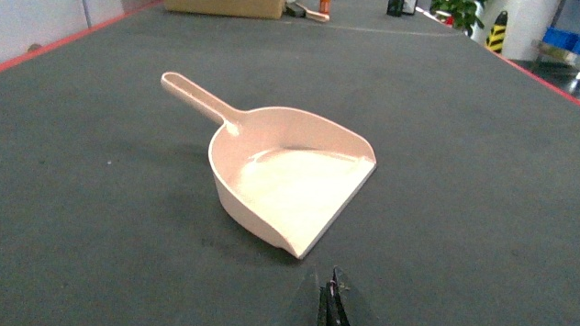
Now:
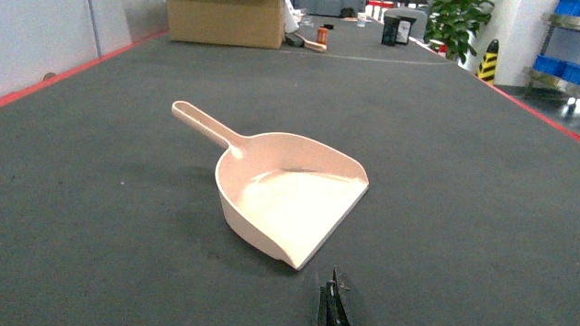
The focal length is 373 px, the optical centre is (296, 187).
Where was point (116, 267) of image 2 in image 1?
[100, 256]
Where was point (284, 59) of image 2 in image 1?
[284, 30]
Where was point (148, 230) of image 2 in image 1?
[136, 214]
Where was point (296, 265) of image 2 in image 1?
[298, 254]
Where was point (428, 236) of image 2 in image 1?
[441, 220]
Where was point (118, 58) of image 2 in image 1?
[109, 29]
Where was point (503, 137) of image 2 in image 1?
[517, 112]
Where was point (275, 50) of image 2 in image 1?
[275, 21]
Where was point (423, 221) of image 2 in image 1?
[435, 204]
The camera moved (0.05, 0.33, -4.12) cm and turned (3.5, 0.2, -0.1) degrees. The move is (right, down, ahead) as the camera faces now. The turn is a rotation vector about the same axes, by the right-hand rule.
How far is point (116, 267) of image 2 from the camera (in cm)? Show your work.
Same point in image 1: (100, 256)
Lens distortion: small
Without the rotation = (100, 256) rotated by (-3.5, -0.2, 0.1) degrees = (96, 280)
Parallax in x = 96 - 116 = -20 px
Pixels from centre = 96 - 296 = -200 px
Depth = (focal length · move right - pixels from centre · move ahead) / parallax = (373 · 0.05 - (-200) · (-4.12)) / (-20) = (18.65 - 824) / (-20) = -805.35 / (-20) = 40.3 cm
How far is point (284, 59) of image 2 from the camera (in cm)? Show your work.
Same point in image 1: (284, 30)
Lens distortion: small
Without the rotation = (284, 30) rotated by (-3.5, -0.2, 0.1) degrees = (283, 56)
Parallax in y = 56 - 59 = -3 px, too small to triangulate
Estimated depth ≈ 139.1 cm
